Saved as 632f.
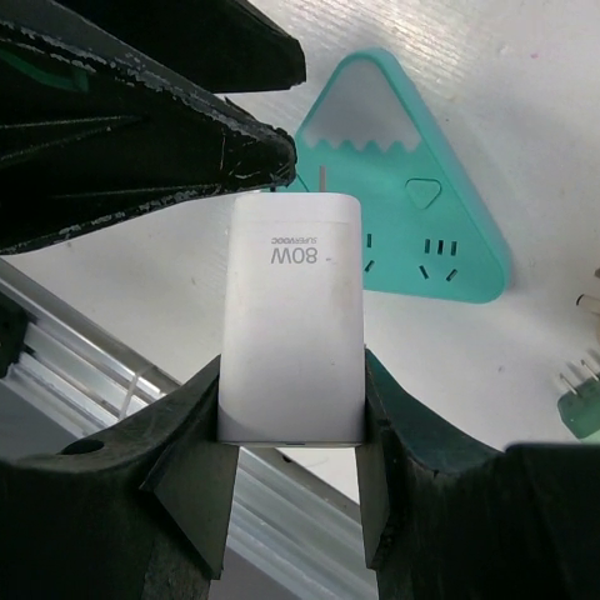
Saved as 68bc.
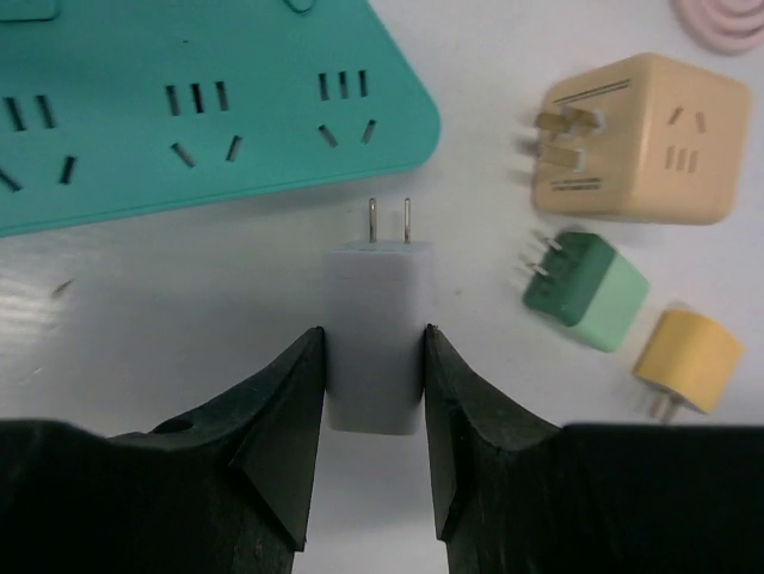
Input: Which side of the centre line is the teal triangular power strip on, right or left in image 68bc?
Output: left
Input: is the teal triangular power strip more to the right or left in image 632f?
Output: right
